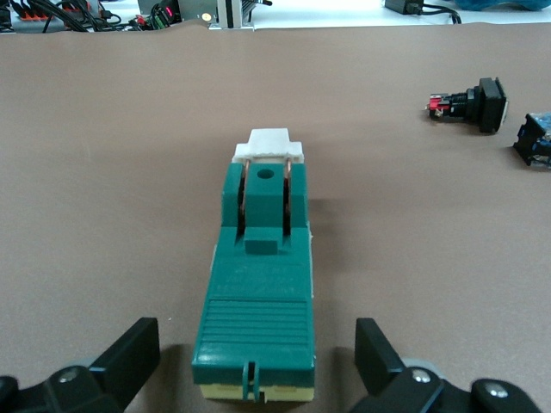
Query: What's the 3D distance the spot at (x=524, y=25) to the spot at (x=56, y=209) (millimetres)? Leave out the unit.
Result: 777
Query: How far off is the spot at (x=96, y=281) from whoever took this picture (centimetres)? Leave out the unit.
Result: 17.9
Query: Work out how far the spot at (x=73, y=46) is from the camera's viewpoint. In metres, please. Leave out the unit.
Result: 0.542
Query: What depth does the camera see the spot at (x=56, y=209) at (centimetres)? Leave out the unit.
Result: 22.6
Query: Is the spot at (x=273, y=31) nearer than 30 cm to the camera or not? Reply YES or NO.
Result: NO
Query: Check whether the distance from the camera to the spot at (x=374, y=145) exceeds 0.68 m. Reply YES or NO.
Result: NO
